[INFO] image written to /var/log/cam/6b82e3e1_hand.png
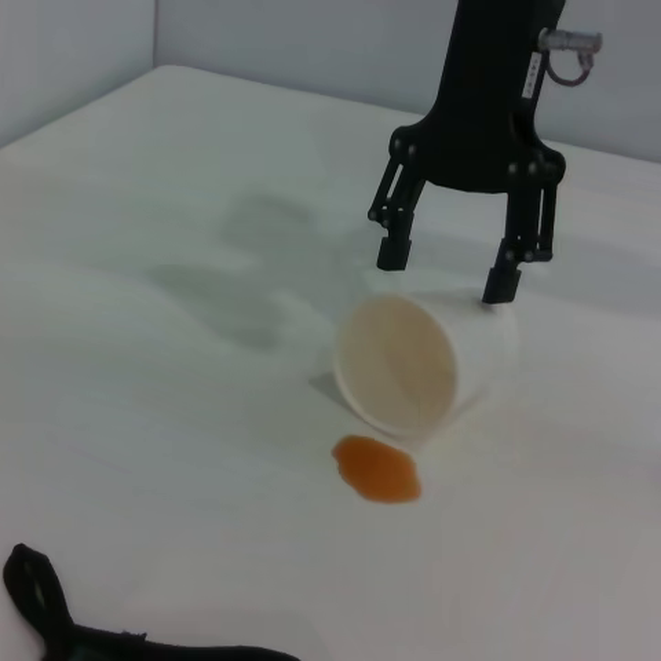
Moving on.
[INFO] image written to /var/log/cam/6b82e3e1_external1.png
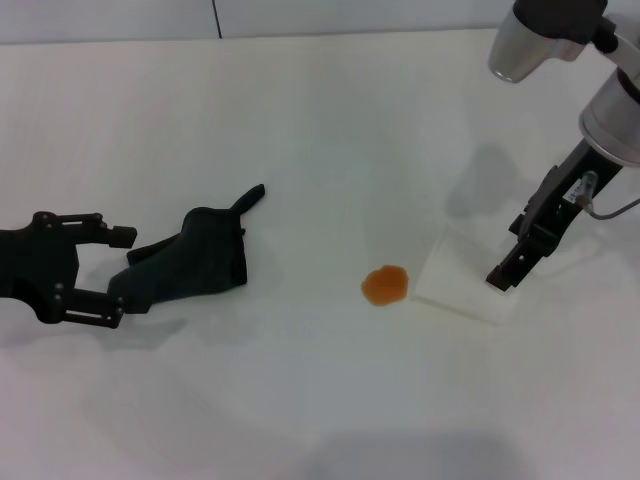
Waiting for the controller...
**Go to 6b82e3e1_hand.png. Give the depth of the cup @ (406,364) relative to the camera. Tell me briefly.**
It's about 16.7 inches away.

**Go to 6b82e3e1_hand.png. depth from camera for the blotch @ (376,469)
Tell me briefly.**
15.5 inches or so.

